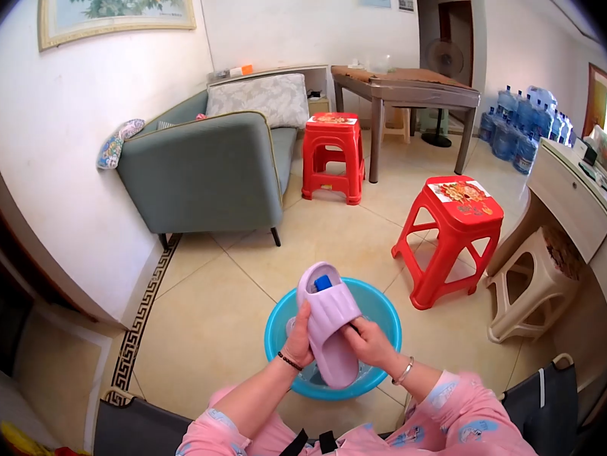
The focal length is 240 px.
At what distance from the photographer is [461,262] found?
920mm

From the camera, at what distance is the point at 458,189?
2.515 feet

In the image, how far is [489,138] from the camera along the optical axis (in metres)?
1.86

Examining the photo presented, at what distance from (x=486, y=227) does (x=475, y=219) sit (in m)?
0.09

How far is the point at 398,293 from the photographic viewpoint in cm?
97.2

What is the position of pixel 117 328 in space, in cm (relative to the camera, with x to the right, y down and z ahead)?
(-95.8, 52.1, 84.6)

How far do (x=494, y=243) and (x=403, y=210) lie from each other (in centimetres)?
78.2

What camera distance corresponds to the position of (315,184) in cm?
143.4

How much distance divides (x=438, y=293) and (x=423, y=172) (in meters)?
1.41

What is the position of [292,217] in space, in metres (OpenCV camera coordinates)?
(-0.064, -0.063, 1.434)

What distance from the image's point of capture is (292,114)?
5.172ft

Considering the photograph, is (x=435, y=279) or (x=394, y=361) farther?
(x=435, y=279)

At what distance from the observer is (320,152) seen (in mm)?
1682

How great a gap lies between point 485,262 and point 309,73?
2118mm

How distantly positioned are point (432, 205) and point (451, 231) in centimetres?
11.9

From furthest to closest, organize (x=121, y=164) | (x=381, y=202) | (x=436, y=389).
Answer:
(x=381, y=202) → (x=121, y=164) → (x=436, y=389)

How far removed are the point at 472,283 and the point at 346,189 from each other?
0.89m

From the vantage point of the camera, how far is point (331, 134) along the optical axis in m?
1.24

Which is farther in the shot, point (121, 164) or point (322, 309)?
point (121, 164)

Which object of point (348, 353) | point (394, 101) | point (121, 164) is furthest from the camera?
point (394, 101)

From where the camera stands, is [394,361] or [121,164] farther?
[121,164]

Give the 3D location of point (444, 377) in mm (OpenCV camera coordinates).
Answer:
(242, 251, 282)

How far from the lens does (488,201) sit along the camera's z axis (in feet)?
2.31
